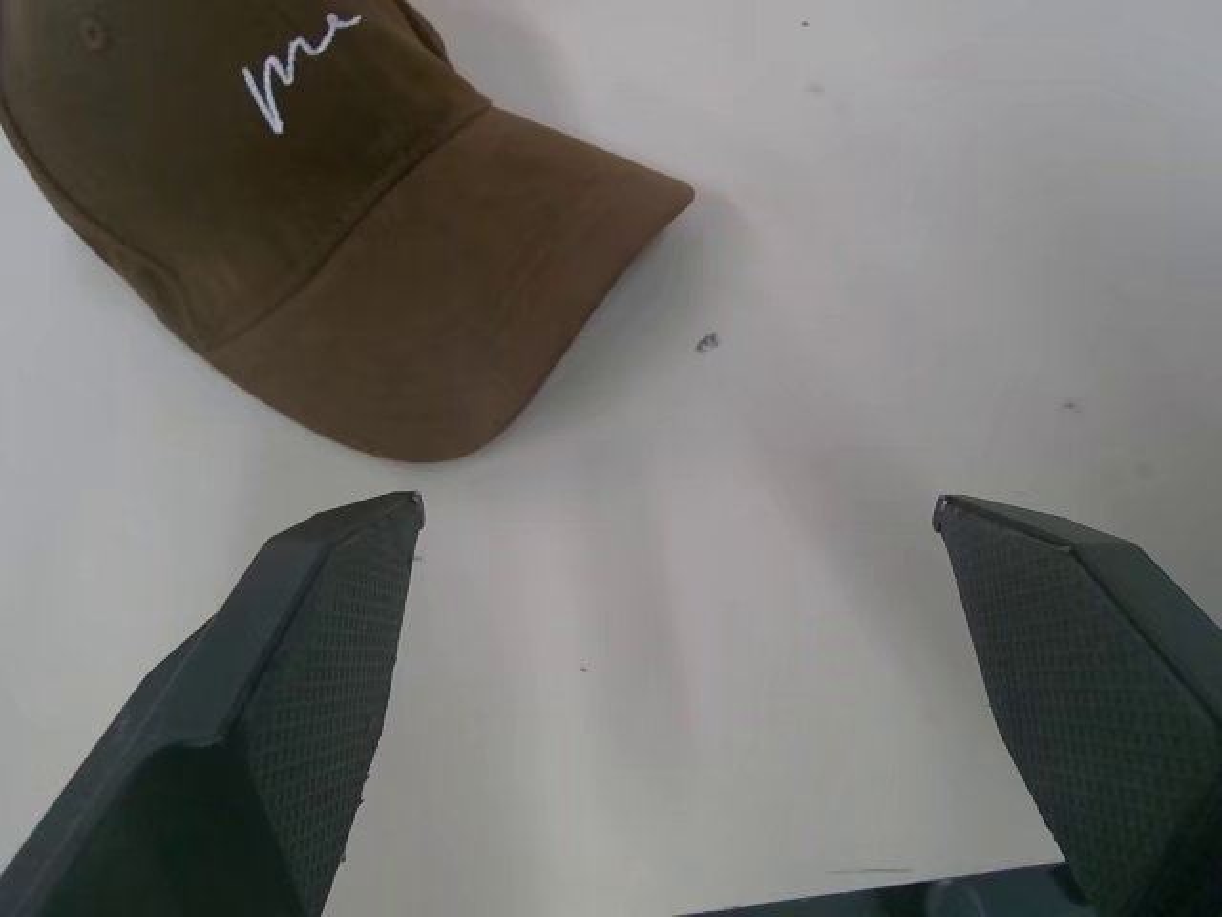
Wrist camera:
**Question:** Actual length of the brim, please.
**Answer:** I'd guess 12.8 cm.

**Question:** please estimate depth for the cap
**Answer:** Estimated at 23.1 cm.

